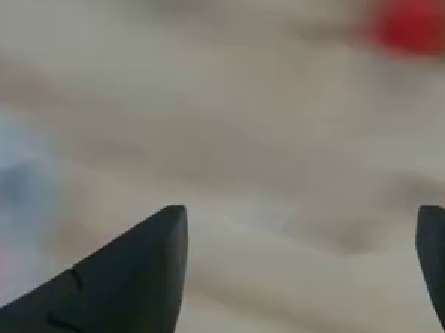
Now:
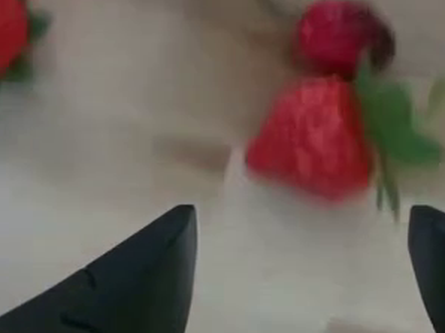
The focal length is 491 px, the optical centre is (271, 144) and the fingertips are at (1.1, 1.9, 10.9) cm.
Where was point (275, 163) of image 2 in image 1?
[375, 35]
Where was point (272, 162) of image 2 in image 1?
[372, 34]
